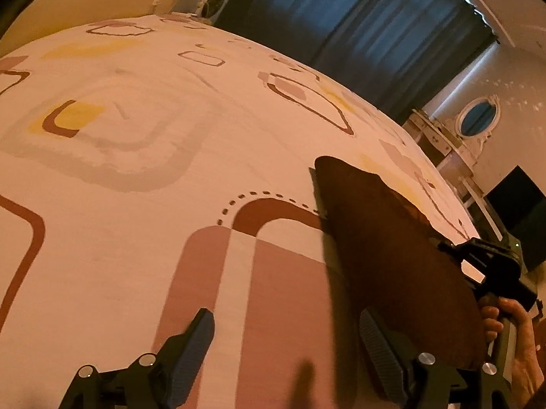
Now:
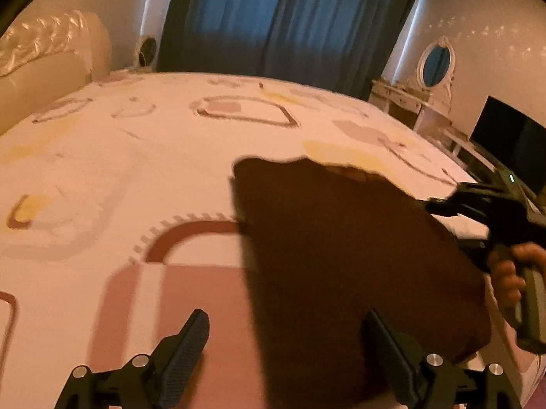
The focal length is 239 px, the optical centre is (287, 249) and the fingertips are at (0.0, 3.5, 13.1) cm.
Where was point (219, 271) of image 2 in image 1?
[305, 261]
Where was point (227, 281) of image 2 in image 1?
[312, 273]
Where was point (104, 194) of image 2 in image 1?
[177, 133]
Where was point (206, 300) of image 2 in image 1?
[293, 287]
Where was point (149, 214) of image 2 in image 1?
[234, 175]
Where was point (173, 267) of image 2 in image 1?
[263, 243]
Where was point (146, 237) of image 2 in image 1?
[233, 201]
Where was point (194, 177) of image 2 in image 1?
[276, 154]
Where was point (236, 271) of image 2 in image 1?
[320, 266]
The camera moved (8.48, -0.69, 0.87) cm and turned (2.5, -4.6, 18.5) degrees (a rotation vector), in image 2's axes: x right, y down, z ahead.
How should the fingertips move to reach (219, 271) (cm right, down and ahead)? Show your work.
Match in image 1: (305, 261)
Lens distortion: small
Corrected for the turn = (305, 261) rotated by (-2.5, 4.6, -18.5) degrees = (329, 262)
Shift in x = 329 - 219 = 110 px
Pixels from centre = 329 - 287 = 42 px
Depth = (focal length · move right - pixels from centre · move ahead) / shift = (239 · 8.48 - 42 · 0.87) / 110 = (2026.72 - 36.54) / 110 = 1990.18 / 110 = 18.1 cm
Right of the camera ≈ -5.3 cm
Down from the camera ≈ 1.7 cm
From the fingertips = (right, down, depth) - fingertips = (-5.3, 1.7, 18.1) - (0.0, 3.5, 13.1) = (-5.3, -1.8, 5.0) cm
Is that point where the fingertips would close? no
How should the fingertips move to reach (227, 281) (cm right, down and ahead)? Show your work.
Match in image 1: (312, 273)
Lens distortion: small
Corrected for the turn = (312, 273) rotated by (-2.5, 4.6, -18.5) degrees = (340, 271)
Shift in x = 340 - 227 = 113 px
Pixels from centre = 340 - 287 = 53 px
Depth = (focal length · move right - pixels from centre · move ahead) / shift = (239 · 8.48 - 53 · 0.87) / 113 = (2026.72 - 46.11) / 113 = 1980.61 / 113 = 17.5 cm
Right of the camera = (x - centre x) · depth / focal length = (227 - 287) · 17.5 / 239 = -4.4 cm
Down from the camera = (y - centre y) · depth / focal length = (281 - 249) · 17.5 / 239 = 2.3 cm
From the fingertips = (right, down, depth) - fingertips = (-4.4, 2.3, 17.5) - (0.0, 3.5, 13.1) = (-4.4, -1.2, 4.4) cm
Is that point where the fingertips would close? no
